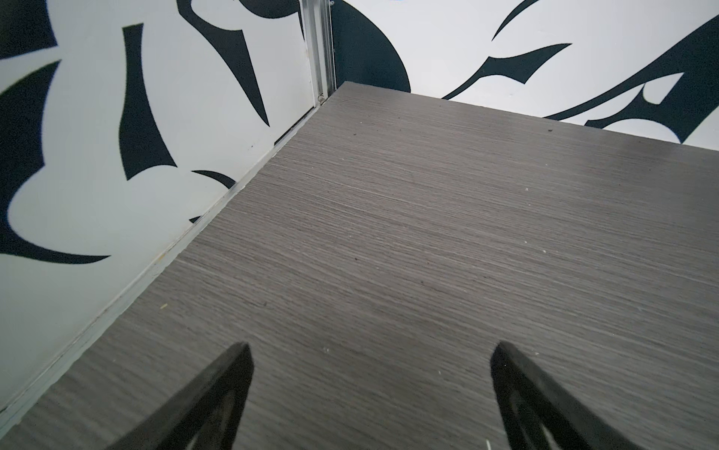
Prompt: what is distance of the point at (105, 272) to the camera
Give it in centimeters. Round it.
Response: Approximately 22 centimeters.

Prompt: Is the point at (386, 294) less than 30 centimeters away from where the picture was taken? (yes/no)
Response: Yes.

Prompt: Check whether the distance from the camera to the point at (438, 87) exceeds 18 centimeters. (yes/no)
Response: Yes.

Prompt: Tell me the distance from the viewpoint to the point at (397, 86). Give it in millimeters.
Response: It's about 431 millimeters away.

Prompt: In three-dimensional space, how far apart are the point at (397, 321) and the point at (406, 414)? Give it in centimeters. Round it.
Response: It's about 5 centimeters.

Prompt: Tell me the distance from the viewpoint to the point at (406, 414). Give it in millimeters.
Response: Depth: 140 millimeters.

